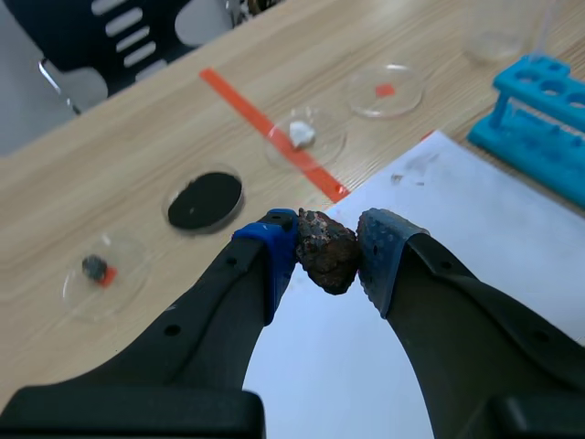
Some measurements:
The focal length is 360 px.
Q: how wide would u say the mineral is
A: To fit around the mineral, the fingers should spread 2.4cm.
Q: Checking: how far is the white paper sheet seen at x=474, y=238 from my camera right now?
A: The white paper sheet has a depth from the camera of 30.3cm.
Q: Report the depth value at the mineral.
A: The camera sees the mineral at a depth of 13.4cm.
